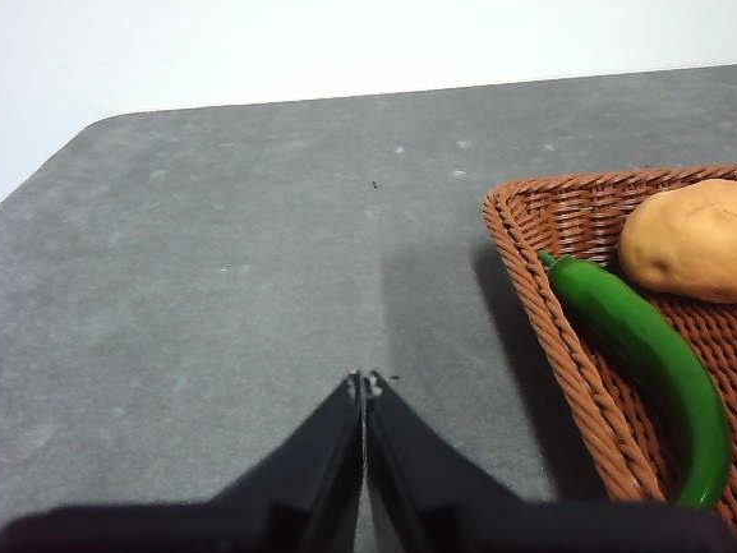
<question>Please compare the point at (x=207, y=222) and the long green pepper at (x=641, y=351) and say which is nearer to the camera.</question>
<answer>long green pepper at (x=641, y=351)</answer>
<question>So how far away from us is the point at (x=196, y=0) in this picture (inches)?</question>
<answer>26.4</answer>
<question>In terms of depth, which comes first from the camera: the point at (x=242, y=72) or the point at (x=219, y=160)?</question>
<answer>point at (x=219, y=160)</answer>
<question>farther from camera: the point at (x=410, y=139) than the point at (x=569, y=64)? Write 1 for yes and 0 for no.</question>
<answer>0</answer>
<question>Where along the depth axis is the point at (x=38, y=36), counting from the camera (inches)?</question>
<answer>26.8</answer>
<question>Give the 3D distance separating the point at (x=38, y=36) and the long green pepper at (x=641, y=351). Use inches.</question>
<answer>28.9</answer>
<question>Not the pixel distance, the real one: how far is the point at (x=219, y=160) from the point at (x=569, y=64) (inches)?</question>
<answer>18.0</answer>
